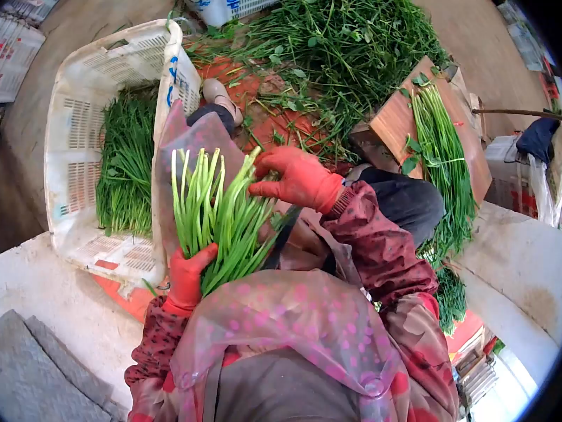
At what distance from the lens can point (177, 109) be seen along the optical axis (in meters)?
0.381

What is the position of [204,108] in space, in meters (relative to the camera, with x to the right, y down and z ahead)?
(-0.220, -0.303, 0.554)

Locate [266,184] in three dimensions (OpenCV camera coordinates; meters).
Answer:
(-0.021, -0.040, 0.317)

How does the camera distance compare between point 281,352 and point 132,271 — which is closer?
point 281,352

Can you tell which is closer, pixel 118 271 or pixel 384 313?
pixel 384 313

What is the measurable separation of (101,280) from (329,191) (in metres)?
1.096

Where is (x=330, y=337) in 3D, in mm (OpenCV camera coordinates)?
(57, 136, 200)

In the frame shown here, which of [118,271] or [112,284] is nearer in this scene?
[118,271]

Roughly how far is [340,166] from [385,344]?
2.238 feet

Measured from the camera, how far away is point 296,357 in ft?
0.611

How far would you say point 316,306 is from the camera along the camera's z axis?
0.240 meters

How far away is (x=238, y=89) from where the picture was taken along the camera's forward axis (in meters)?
0.679

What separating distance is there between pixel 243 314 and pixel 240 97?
0.707 meters

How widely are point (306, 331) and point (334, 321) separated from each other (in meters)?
0.032

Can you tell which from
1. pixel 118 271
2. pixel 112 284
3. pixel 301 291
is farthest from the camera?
pixel 112 284

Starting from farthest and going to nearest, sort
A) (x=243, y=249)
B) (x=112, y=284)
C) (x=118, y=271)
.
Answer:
(x=112, y=284)
(x=118, y=271)
(x=243, y=249)

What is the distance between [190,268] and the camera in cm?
29.5

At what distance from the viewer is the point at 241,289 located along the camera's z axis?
0.908 ft

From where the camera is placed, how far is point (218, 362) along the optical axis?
0.180m

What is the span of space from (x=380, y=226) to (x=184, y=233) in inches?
11.26

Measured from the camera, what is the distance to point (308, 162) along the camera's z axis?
30.1 centimetres

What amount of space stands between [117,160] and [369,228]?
79.2 cm

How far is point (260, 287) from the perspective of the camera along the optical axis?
0.284 meters
